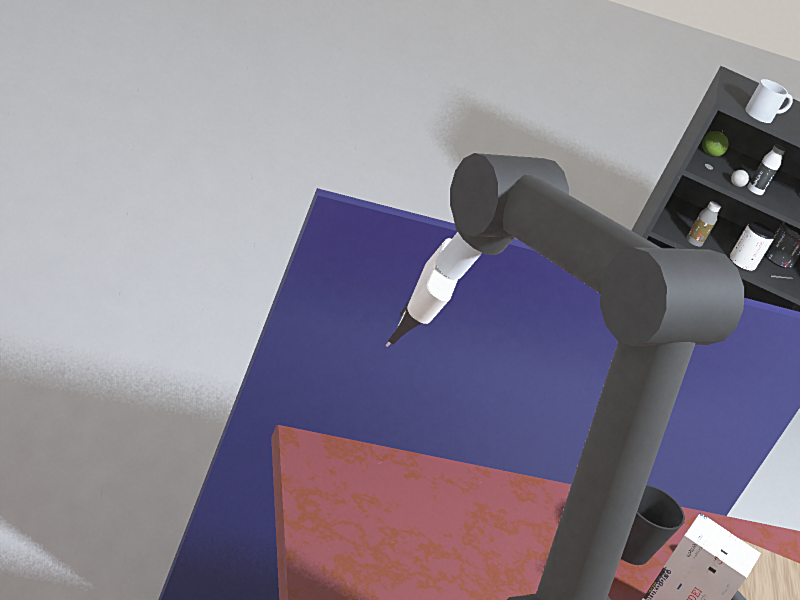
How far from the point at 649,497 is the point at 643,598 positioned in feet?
0.60

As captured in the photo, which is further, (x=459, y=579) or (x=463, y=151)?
(x=463, y=151)

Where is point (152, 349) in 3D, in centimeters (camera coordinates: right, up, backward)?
(-55.7, -11.1, -313.0)

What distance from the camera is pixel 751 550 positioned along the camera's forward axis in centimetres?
185.5

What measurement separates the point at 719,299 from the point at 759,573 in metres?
0.79

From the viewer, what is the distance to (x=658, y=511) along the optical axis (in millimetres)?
2033

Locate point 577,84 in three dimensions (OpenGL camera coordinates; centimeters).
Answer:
(67.9, 82.5, -531.9)

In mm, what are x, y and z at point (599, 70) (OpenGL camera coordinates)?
(792, 911, -5521)

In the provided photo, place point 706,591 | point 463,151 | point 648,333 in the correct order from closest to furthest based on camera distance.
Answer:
point 648,333 → point 706,591 → point 463,151

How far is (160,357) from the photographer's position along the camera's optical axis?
3117mm

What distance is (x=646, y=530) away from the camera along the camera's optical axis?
1.96 meters

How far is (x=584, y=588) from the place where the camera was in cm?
158.5

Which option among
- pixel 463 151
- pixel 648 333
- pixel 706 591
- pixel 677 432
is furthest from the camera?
pixel 463 151

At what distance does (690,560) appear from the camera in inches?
72.39

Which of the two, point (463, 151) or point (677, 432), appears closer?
point (677, 432)

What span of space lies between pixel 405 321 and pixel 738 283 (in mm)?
539

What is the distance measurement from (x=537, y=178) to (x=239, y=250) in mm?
1937

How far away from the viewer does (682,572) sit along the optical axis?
185.1 cm

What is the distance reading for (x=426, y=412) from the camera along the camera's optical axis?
2.29 metres

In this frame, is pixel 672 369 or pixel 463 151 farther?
pixel 463 151

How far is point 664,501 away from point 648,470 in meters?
0.50

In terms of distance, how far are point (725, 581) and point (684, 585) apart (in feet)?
0.19

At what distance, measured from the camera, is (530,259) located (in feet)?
6.97
